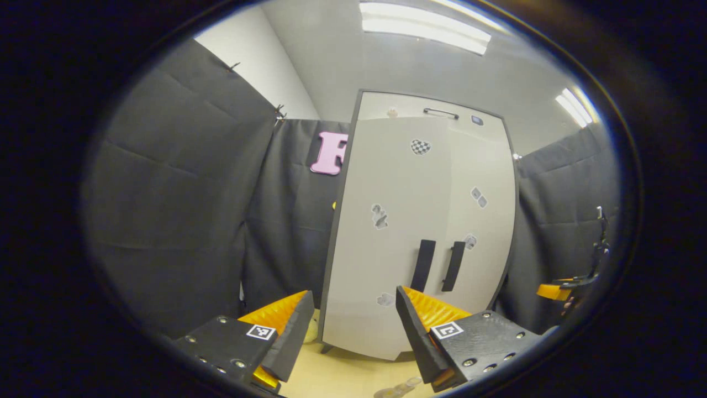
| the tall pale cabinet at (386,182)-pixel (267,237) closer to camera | tall pale cabinet at (386,182) |
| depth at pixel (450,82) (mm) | 1292 |
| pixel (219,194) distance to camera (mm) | 684 |
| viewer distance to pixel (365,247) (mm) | 376 |
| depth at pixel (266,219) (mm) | 871 |
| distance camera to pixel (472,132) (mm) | 382 |
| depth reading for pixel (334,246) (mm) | 394 |
